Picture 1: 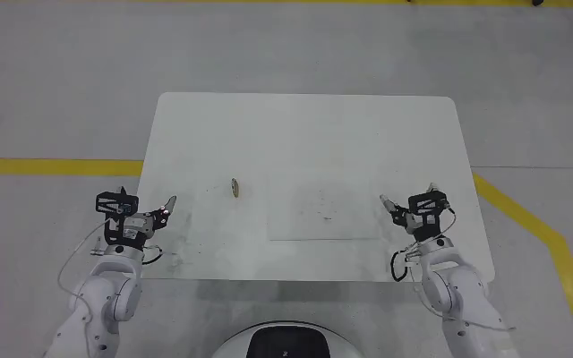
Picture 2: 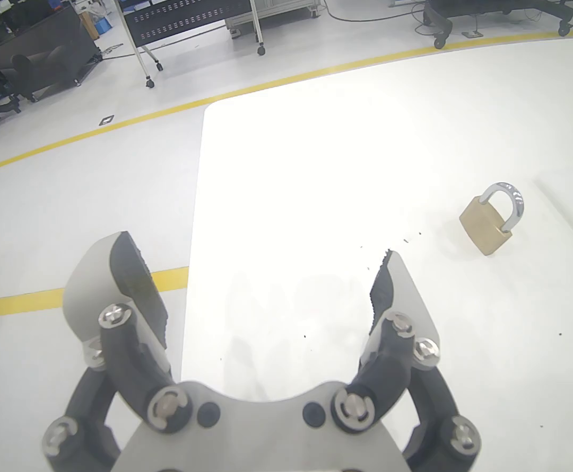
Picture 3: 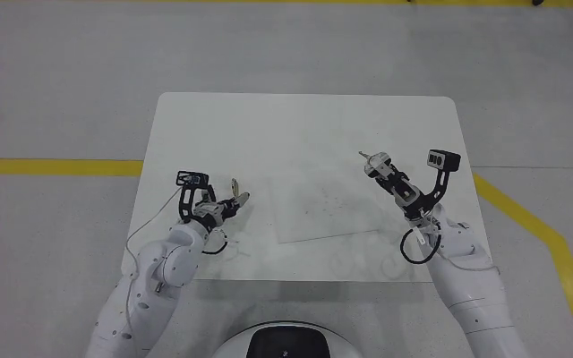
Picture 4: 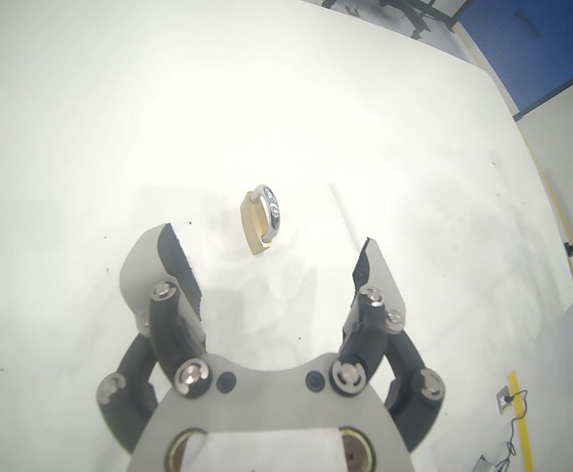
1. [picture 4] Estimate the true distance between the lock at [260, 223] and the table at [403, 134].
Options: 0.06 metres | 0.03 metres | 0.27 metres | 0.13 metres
0.27 metres
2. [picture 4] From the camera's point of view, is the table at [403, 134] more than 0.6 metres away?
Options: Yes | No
No
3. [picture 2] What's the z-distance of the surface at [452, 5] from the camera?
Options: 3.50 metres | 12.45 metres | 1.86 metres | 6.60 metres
1.86 metres
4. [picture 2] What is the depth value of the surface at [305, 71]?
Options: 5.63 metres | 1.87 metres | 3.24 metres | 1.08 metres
1.87 metres
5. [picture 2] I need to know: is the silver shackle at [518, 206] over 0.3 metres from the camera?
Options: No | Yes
No
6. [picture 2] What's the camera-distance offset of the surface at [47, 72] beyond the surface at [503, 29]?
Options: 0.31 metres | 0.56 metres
0.56 metres
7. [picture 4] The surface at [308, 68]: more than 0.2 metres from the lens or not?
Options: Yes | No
Yes
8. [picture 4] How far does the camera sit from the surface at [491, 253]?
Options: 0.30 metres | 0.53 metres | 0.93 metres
0.30 metres
